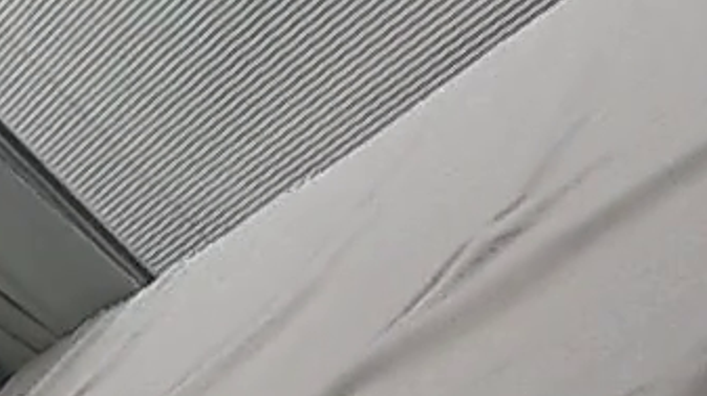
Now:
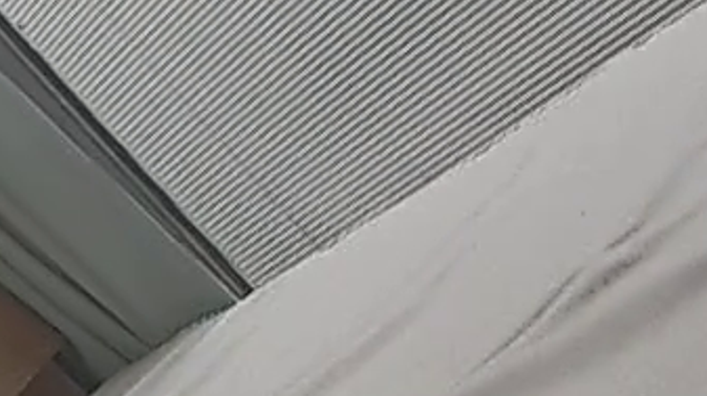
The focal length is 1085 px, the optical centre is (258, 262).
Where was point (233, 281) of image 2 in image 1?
[135, 269]
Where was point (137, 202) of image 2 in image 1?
[39, 194]
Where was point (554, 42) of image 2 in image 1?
[437, 30]
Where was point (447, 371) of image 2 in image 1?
[354, 337]
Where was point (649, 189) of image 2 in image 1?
[530, 164]
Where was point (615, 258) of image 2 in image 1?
[502, 227]
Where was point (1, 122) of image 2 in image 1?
out of view
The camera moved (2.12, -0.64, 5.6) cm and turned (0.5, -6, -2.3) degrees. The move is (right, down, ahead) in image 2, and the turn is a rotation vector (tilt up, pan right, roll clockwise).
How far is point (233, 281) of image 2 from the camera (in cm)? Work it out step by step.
Match in image 1: (135, 269)
Lens distortion: small
Without the rotation = (135, 269) rotated by (-0.5, 6, 2.3) degrees = (249, 276)
Shift in x = 249 - 233 = 16 px
Pixels from centre = 249 - 258 = -9 px
Depth = (focal length * move right - pixels from centre * move ahead) / shift = (1085 * 2.12 - (-9) * 5.6) / 16 = (2300.2 - (-50.4)) / 16 = 2350.6 / 16 = 146.9 cm
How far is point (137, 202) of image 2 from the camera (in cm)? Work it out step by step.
Match in image 1: (39, 194)
Lens distortion: small
Without the rotation = (39, 194) rotated by (-0.5, 6, 2.3) degrees = (158, 198)
Shift in x = 158 - 137 = 21 px
Pixels from centre = 158 - 258 = -100 px
Depth = (focal length * move right - pixels from centre * move ahead) / shift = (1085 * 2.12 - (-100) * 5.6) / 21 = (2300.2 - (-560)) / 21 = 2860.2 / 21 = 136.2 cm
